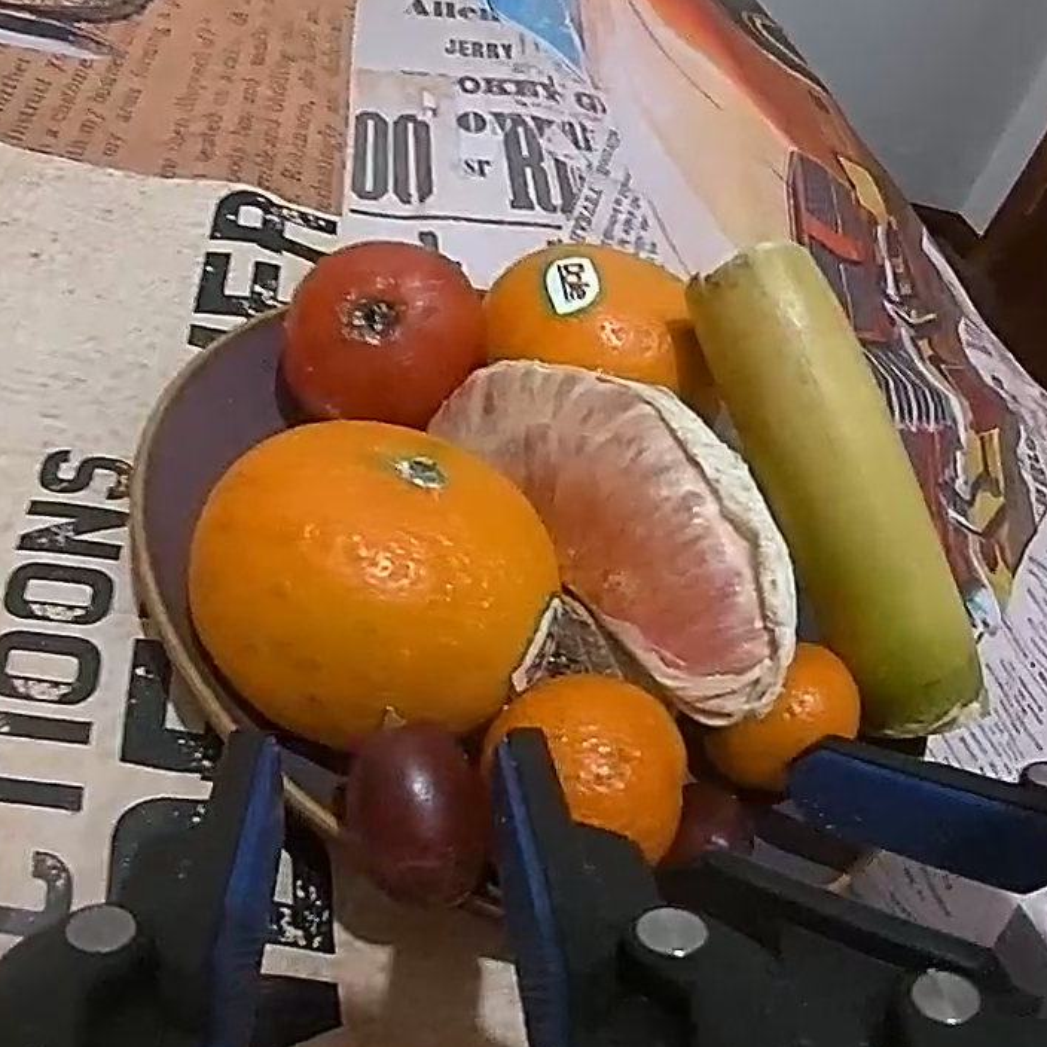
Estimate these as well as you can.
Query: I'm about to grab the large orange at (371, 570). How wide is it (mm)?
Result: Around 55 millimeters
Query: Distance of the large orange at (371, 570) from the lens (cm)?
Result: Around 14 centimeters
